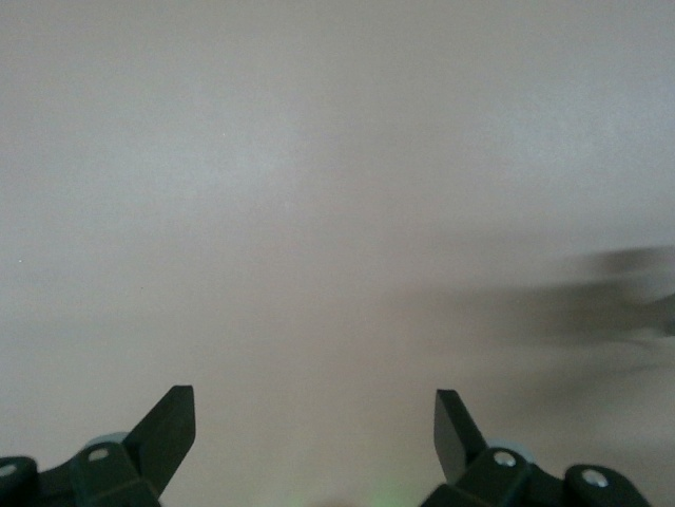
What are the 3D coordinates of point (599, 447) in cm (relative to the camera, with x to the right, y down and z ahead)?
(41.2, 30.1, 64.5)

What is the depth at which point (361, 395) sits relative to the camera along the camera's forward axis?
64.9cm

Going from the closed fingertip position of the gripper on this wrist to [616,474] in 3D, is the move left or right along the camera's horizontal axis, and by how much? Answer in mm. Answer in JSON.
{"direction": "right", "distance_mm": 76}

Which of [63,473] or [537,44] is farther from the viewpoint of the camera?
[537,44]

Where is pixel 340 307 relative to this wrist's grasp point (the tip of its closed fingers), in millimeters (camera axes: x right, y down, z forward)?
(9, 14, 465)

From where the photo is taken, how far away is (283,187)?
1.989ft

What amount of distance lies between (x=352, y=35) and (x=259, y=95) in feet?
0.51

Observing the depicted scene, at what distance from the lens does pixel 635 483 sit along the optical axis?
651mm

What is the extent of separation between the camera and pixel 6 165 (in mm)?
616

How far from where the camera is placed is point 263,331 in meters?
0.64

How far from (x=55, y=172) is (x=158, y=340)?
299 millimetres

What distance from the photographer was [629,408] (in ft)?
2.08

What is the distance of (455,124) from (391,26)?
16.1cm

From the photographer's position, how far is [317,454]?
66.6 cm

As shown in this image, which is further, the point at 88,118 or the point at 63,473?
the point at 88,118

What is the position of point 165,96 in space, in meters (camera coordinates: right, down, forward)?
(-0.257, -0.235, 0.593)

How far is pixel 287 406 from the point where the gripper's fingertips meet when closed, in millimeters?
528

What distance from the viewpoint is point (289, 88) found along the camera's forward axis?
1.920ft

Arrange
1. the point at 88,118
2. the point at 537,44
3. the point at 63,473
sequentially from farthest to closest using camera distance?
the point at 88,118 > the point at 537,44 > the point at 63,473

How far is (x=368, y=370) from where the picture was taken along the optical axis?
25.29 inches

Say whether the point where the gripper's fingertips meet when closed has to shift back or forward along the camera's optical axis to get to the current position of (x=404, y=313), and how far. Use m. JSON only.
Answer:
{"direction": "forward", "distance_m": 0.463}

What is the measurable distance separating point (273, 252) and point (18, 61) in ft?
1.52

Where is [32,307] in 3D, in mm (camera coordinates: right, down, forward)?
(-493, 80, 647)

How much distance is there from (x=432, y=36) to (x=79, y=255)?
0.62 meters

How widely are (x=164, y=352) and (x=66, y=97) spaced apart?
409mm

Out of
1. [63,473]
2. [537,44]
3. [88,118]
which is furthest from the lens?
[88,118]

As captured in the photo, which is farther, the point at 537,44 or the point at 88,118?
the point at 88,118
